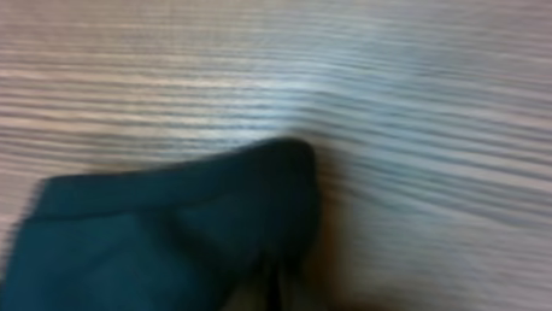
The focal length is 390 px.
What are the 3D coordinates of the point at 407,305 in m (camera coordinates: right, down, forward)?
(0.049, 0.056, 0.148)

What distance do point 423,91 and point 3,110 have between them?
0.179 metres

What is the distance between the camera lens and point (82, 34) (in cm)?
16.7

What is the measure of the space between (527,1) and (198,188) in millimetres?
144

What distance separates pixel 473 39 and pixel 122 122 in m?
0.144

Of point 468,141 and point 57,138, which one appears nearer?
point 468,141

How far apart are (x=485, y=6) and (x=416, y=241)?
3.67 inches

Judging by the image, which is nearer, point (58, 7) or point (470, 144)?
point (470, 144)

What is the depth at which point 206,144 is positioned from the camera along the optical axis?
0.521 feet

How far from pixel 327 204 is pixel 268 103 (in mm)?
46

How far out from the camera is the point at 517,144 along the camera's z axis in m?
0.144

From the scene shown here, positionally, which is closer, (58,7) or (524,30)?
(524,30)

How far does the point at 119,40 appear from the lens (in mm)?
165

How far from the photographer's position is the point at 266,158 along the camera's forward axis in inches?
5.94

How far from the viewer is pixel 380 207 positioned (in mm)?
150

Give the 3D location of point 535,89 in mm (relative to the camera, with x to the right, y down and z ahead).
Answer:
(97, -24, 144)

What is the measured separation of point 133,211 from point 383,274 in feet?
0.327

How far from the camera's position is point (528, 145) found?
0.472 ft

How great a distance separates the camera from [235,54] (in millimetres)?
158

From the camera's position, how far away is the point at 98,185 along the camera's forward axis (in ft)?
0.528

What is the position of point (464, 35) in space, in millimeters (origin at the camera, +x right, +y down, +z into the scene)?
(72, -46, 147)
